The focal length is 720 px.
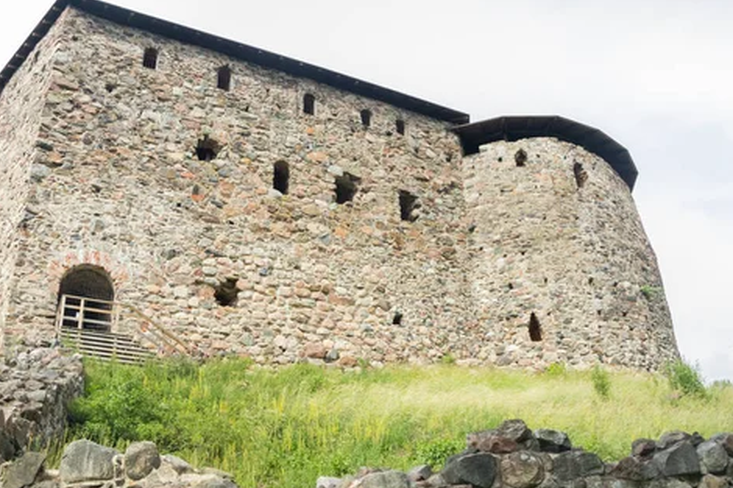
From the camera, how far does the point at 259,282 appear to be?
16.3 metres

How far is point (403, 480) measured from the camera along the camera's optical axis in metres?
5.76

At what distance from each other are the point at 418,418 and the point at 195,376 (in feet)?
15.3

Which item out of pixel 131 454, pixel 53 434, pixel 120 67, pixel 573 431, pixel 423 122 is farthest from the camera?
pixel 423 122

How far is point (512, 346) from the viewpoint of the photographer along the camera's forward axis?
18.7 meters

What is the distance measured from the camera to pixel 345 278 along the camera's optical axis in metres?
17.6

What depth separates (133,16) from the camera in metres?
17.3

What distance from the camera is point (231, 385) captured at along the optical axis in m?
13.2

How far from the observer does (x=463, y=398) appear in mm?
13348

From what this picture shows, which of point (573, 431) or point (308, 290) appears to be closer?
point (573, 431)

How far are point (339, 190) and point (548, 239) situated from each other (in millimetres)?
5842

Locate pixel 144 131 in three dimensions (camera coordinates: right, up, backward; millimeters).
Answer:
(-4985, 2517, -16241)

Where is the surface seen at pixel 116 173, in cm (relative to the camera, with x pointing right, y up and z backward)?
(-535, 150, -1545)

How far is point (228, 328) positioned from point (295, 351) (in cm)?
162

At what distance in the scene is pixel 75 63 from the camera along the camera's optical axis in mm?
16194

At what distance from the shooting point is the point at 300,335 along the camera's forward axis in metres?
16.3

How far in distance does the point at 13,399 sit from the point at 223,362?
658 cm

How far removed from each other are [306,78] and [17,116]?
717 cm

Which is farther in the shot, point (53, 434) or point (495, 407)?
point (495, 407)

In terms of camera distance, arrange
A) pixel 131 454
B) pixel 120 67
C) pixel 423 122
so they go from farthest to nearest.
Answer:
pixel 423 122 → pixel 120 67 → pixel 131 454

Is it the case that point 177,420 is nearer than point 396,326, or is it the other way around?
point 177,420

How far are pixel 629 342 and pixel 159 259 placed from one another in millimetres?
11946

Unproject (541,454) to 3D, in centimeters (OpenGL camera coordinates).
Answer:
(148, -177, -608)
